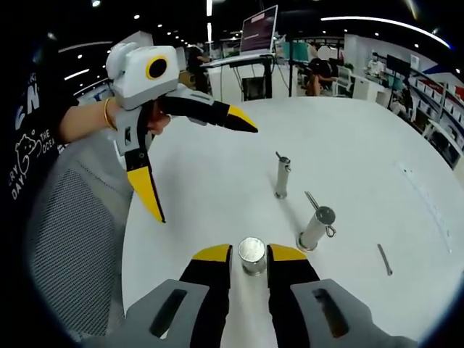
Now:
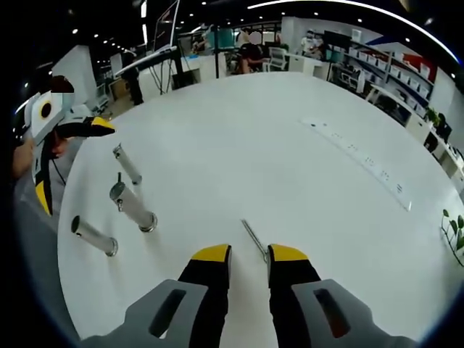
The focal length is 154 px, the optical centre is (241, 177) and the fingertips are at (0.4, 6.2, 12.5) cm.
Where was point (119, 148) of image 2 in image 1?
[285, 159]
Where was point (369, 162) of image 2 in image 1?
[435, 210]
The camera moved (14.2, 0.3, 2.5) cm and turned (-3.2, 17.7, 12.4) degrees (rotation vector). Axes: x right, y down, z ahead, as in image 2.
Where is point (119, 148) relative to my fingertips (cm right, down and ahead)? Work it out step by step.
Same point in image 1: (285, 159)
Lens distortion: too large to triangulate
Depth ~ 14.4 cm
Right of the camera ~ -15.1 cm
Down from the camera ~ -3.5 cm
Offset = (right, down, depth) - fingertips = (-15.1, -3.5, 14.4) - (0.4, 6.2, 12.5) = (-15.5, -9.7, 1.9) cm
Between the fingers? no
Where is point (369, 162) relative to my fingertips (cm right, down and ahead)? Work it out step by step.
Same point in image 1: (435, 210)
Lens distortion: too large to triangulate
Depth ~ 21.3 cm
Right of the camera ~ 23.9 cm
Down from the camera ~ -2.7 cm
Offset = (right, down, depth) - fingertips = (23.9, -2.7, 21.3) - (0.4, 6.2, 12.5) = (23.5, -8.9, 8.8) cm
Between the fingers? no
